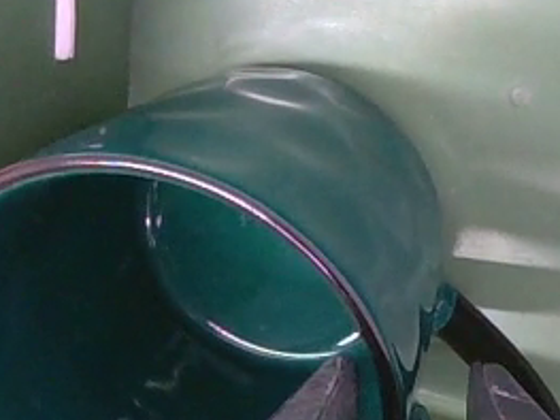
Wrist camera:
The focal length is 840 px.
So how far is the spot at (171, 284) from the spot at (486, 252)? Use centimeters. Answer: 7.8 cm
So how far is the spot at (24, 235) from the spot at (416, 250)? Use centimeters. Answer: 7.5 cm
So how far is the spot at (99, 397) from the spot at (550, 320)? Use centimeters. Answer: 11.0 cm
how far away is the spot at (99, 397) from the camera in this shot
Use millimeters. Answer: 187 mm
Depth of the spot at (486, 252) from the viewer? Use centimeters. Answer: 20.6 cm
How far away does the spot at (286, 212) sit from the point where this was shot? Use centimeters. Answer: 12.8 cm
